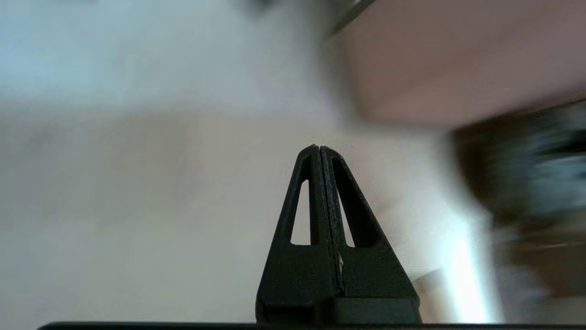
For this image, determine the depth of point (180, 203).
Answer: Roughly 0.422 meters.
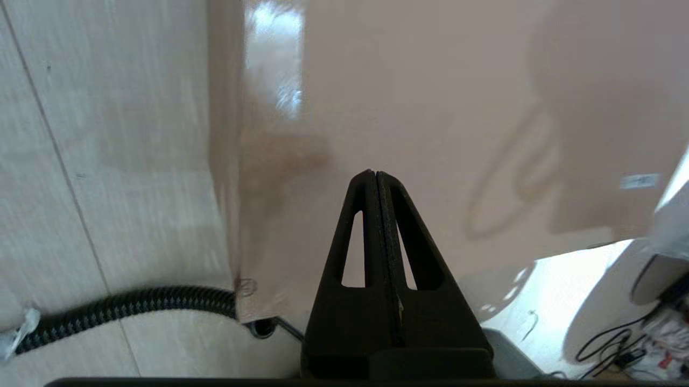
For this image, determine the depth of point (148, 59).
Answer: Roughly 0.250 meters.
